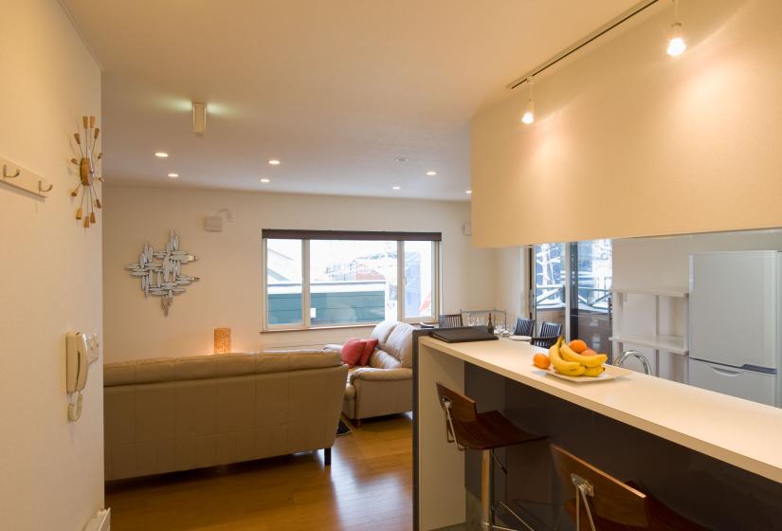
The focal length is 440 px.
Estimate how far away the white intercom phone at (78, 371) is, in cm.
174.9
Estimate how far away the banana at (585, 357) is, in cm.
174.9
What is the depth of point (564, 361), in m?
1.750
